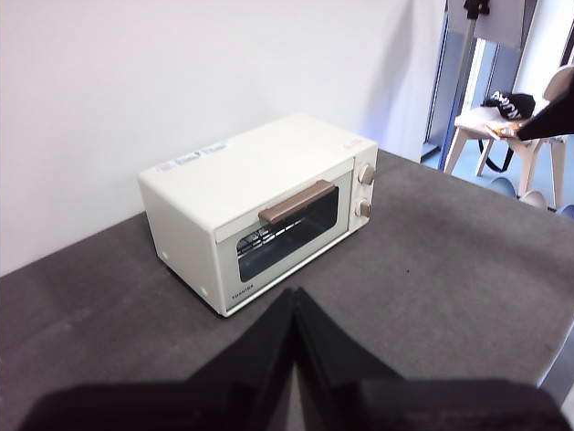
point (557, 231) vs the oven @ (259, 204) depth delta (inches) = 9
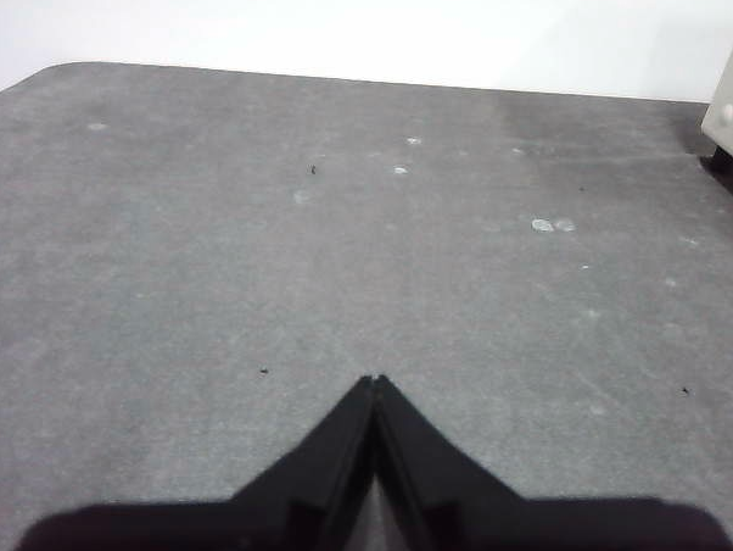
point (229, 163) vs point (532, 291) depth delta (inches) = 5
